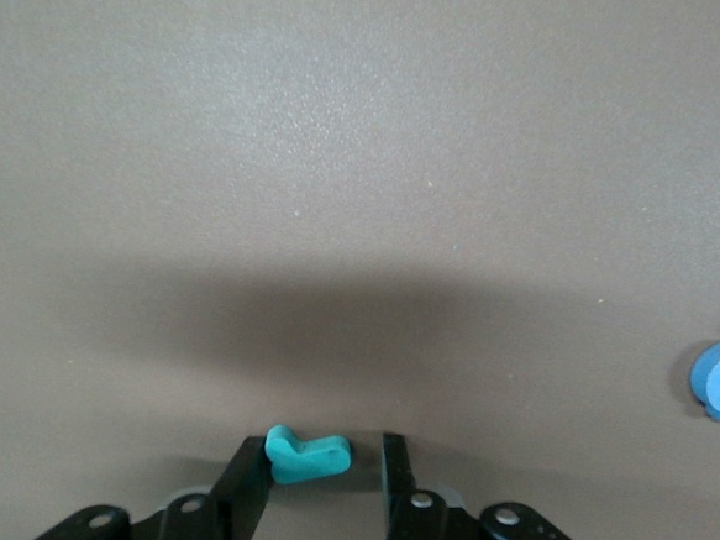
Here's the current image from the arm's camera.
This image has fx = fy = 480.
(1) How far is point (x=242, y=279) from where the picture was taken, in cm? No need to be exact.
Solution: 15 cm
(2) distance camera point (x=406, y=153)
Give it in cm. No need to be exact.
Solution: 14 cm
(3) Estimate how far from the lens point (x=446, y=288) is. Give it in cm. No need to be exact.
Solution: 15 cm
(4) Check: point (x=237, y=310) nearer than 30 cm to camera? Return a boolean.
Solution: true
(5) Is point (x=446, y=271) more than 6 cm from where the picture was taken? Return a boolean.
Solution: true
